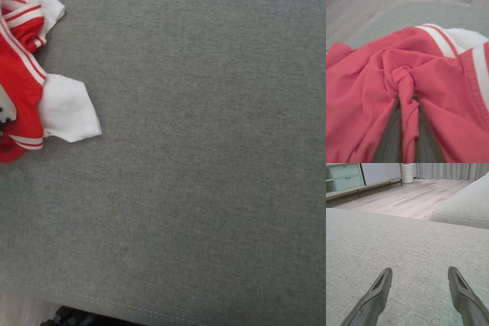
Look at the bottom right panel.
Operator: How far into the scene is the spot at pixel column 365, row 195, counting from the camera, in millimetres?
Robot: 2533 millimetres
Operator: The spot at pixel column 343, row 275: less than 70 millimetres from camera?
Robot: No
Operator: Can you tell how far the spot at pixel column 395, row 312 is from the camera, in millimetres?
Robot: 104 millimetres
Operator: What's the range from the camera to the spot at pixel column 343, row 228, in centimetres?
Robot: 27.9 centimetres
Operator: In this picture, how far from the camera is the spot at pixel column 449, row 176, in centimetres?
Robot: 339.2 centimetres
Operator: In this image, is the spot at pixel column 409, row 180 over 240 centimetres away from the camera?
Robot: Yes
